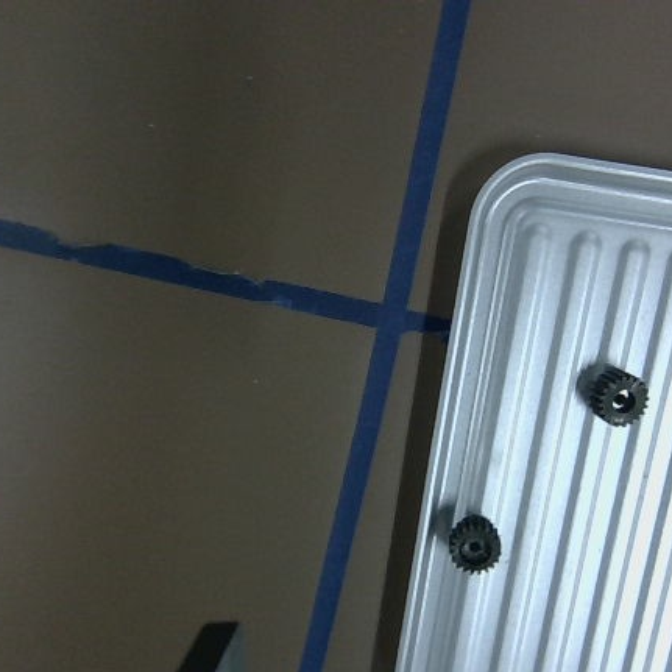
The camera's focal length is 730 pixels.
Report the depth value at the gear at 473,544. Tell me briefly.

Roughly 0.304 m.

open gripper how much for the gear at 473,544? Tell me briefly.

Around 0.020 m across.

